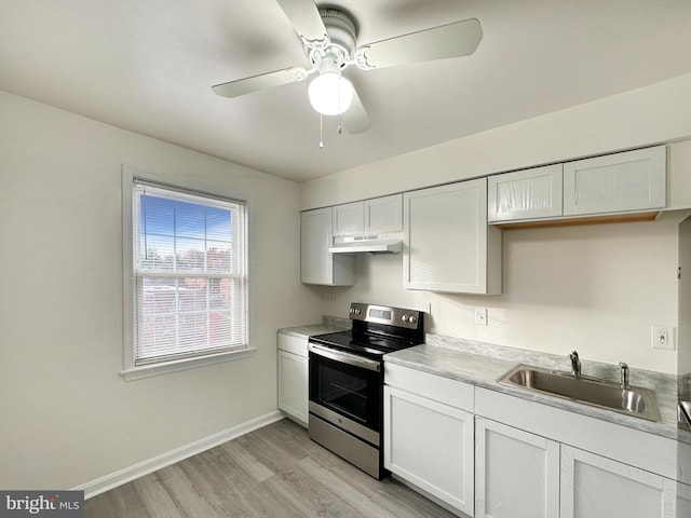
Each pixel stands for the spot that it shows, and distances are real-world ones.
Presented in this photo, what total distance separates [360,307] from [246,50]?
224cm

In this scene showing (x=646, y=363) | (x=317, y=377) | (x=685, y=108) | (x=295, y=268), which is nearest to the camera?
(x=685, y=108)

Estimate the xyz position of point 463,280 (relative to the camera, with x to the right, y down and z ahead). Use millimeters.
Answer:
(830, 148, 2184)

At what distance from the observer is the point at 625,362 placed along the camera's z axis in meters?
1.80

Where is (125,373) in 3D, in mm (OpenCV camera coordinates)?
(-1542, 807, 2182)

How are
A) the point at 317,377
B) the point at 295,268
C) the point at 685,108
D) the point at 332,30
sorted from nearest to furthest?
the point at 332,30
the point at 685,108
the point at 317,377
the point at 295,268

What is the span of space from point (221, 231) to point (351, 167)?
132 cm

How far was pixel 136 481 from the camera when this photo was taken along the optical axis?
2.19 metres

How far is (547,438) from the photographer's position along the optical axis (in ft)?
5.06

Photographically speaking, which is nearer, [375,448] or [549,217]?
[549,217]

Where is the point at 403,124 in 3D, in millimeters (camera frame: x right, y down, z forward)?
(378, -881, 2037)

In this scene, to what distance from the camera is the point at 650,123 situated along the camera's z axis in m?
1.52

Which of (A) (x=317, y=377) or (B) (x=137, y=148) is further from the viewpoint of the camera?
(A) (x=317, y=377)

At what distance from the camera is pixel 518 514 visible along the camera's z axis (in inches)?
64.9

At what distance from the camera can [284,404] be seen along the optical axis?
310 cm

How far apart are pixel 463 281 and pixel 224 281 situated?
6.61 ft

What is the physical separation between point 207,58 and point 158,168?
1264 mm

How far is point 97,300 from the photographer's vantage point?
2.08 metres

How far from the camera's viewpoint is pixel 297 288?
3.38 metres

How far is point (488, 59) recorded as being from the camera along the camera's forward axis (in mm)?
1398

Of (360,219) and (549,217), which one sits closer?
(549,217)

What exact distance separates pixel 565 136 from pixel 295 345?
262 centimetres

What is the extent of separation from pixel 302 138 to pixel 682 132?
2.09 m
